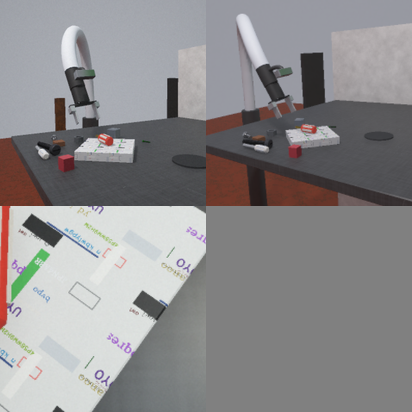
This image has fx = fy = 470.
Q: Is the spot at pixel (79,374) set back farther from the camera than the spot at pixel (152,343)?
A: Nope
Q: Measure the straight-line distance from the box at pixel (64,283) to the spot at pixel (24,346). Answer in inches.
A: Approximately 1.2 in
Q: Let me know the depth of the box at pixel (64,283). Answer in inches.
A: Approximately 7.6 in
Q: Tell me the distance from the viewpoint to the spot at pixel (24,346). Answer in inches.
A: Approximately 7.3 in
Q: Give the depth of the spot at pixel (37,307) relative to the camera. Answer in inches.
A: Approximately 7.5 in
